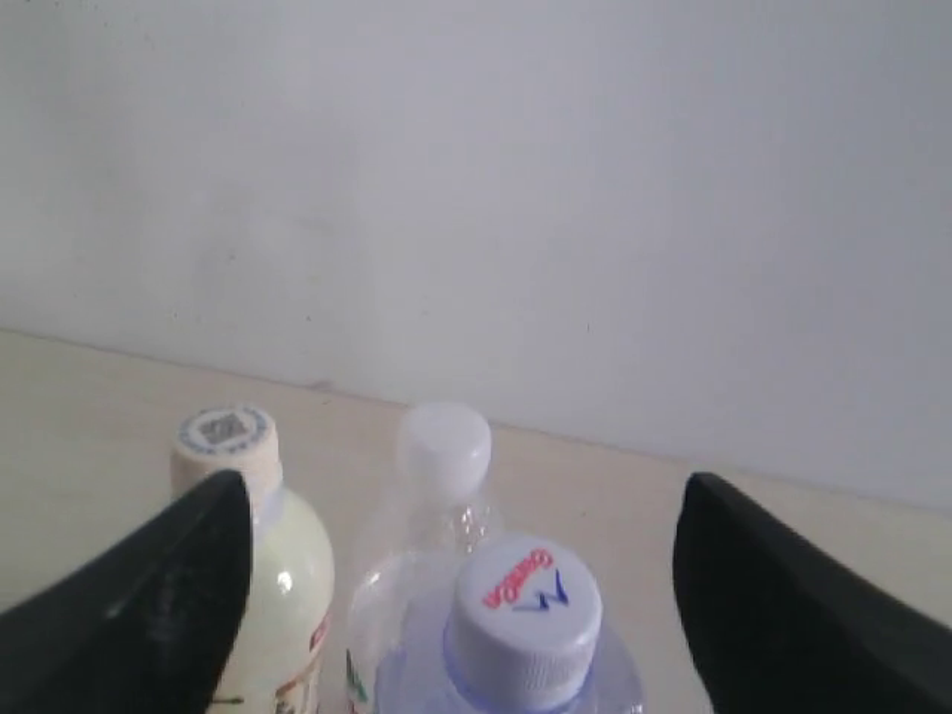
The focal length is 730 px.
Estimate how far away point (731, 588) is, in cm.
10.0
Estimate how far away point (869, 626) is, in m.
0.076
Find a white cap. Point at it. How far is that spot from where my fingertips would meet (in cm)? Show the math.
Where the fingertips would meet: at (470, 520), depth ≈ 12.0 cm
White cap: at (524, 628), depth ≈ 15.1 cm
Ahead = object depth − fingertip depth = 15.1 − 12.0 = 3.1 cm
Right of the fingertips ≈ 1.1 cm
Down from the fingertips ≈ 3.0 cm
Straight-line distance = √(ahead² + right² + down²) = √(3.1² + 1.1² + 3.0²) = 4.5 cm
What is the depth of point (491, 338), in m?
0.577
